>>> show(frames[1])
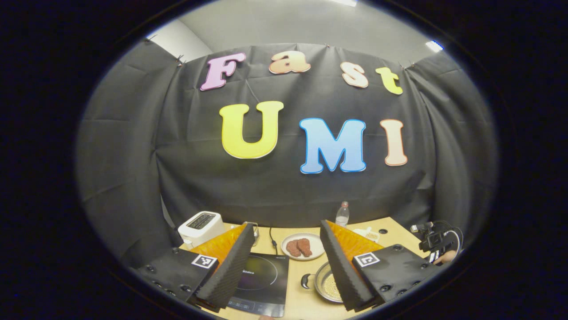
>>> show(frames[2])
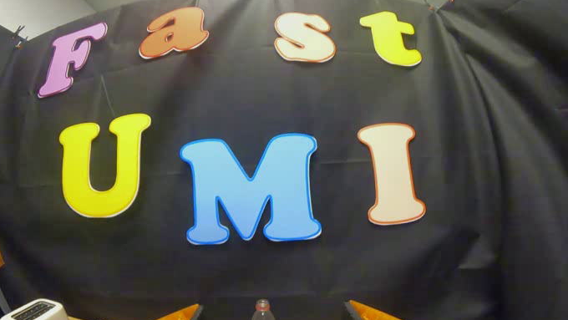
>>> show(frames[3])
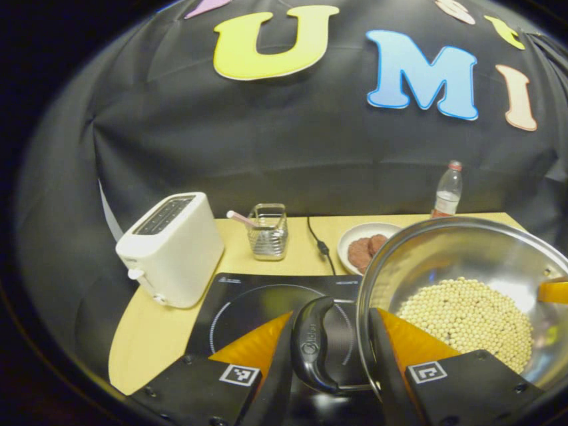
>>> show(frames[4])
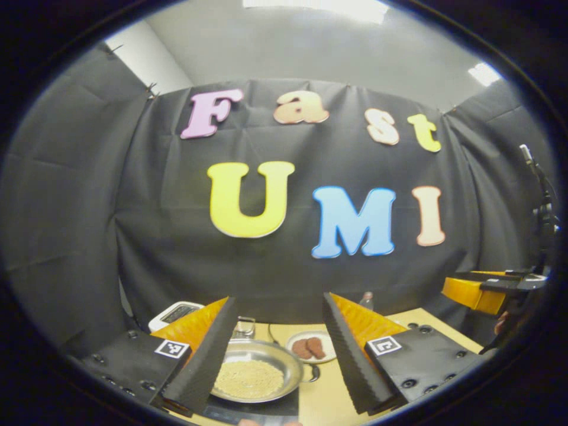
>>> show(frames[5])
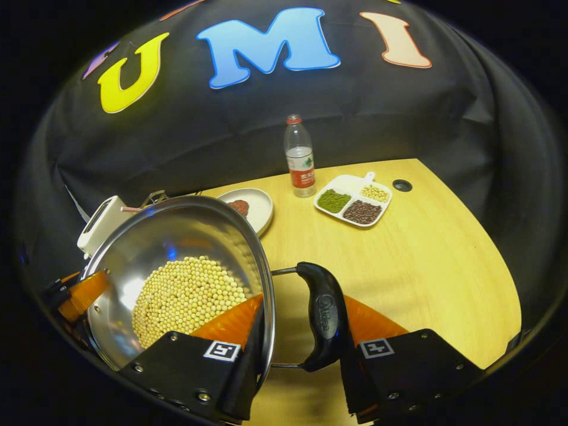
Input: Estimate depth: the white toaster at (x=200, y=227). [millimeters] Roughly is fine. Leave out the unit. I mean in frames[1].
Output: 455
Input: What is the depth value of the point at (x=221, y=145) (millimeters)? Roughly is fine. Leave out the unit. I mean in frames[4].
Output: 535
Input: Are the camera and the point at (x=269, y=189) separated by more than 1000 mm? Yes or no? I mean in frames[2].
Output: no
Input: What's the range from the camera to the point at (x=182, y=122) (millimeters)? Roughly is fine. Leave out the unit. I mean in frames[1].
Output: 712
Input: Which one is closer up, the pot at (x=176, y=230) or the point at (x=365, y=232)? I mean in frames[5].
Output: pot at (x=176, y=230)
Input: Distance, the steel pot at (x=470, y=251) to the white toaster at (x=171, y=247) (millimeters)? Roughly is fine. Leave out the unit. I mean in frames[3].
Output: 452
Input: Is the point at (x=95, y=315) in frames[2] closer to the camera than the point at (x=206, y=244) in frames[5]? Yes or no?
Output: no
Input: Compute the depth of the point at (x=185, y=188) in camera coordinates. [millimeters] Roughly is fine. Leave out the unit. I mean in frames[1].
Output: 729
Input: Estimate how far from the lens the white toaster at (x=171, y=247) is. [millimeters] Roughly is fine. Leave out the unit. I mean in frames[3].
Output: 332
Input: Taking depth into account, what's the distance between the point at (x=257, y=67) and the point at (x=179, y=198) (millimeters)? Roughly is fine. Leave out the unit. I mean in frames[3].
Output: 405
